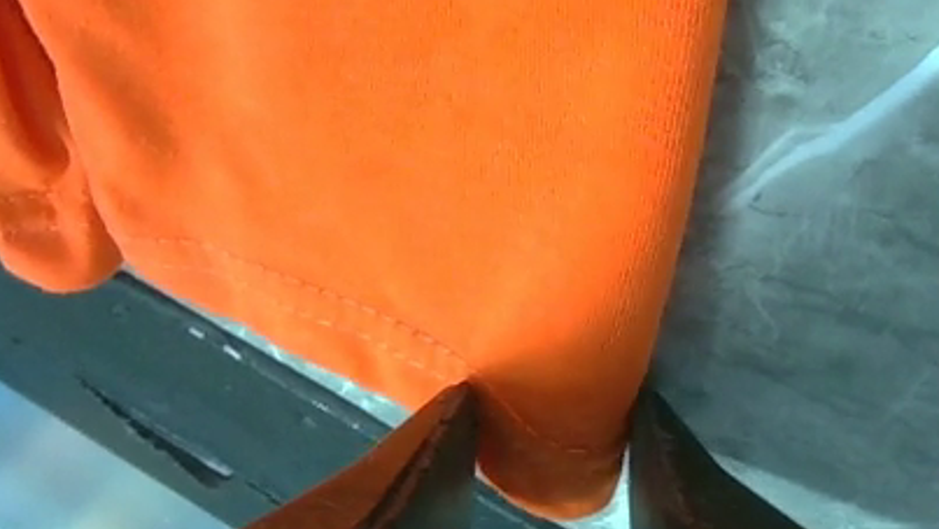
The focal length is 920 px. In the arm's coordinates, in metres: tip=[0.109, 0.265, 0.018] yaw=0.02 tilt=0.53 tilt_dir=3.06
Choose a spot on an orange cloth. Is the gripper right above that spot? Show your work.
Orange cloth: at (327, 31)
Going straight down, the gripper lands at: (550, 407)
Offset right in the image ~ -0.033 m
Offset up in the image ~ 0.058 m
Image right, in the arm's axes = (cos(yaw), sin(yaw)) = (cos(0.02), sin(0.02)) = (1.000, 0.020)
Image up, in the arm's axes = (-sin(yaw), cos(yaw)) = (-0.020, 1.000)
Move = offset right * image right + offset up * image up = -0.033 * (1.000, 0.020) + 0.058 * (-0.020, 1.000) = (-0.034, 0.057) m
Target = tip + move = (0.109, 0.265) + (-0.034, 0.057) = (0.075, 0.322) m
Length of the move = sqrt((-0.034)**2 + 0.057**2) = 0.066 m
Lined up (within 0.02 m)? 0.066 >= 0.02, so no
